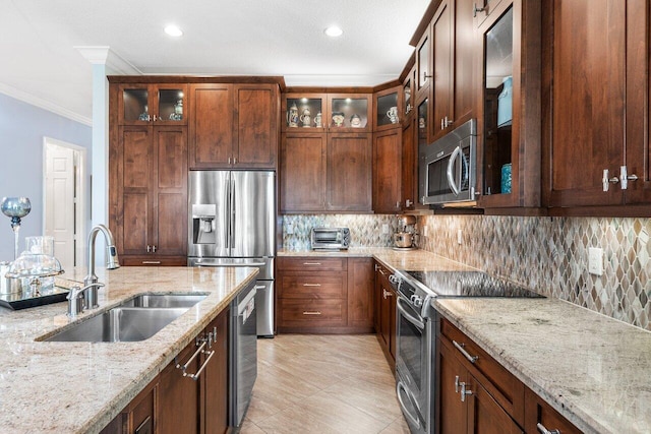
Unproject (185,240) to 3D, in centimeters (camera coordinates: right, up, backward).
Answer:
(-143, -24, -396)

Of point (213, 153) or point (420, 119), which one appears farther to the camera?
point (213, 153)

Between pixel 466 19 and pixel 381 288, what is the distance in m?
2.29

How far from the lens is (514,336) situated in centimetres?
129

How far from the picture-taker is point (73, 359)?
3.45 ft

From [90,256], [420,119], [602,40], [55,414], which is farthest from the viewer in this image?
[420,119]

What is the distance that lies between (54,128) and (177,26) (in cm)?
358

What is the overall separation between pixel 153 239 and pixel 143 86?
5.20 ft

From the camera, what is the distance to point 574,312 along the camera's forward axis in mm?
1612

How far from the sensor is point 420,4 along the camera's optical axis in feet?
9.70

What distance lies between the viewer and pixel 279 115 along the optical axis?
412 cm

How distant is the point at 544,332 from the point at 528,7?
1.22 m

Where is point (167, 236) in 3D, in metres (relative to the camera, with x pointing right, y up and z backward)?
(-1.63, -0.20, -3.98)

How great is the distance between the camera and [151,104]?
4012 mm

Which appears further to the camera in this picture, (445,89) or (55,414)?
(445,89)

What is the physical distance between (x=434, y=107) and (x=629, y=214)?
5.54 ft

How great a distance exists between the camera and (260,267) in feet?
12.8

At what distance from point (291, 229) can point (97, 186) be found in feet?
6.88

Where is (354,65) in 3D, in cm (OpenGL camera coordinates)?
(31, 162, -415)

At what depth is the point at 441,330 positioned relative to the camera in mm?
1847

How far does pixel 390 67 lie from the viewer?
421 cm

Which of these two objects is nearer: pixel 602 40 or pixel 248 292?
pixel 602 40

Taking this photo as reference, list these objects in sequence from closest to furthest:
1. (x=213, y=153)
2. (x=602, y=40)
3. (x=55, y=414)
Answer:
(x=55, y=414), (x=602, y=40), (x=213, y=153)
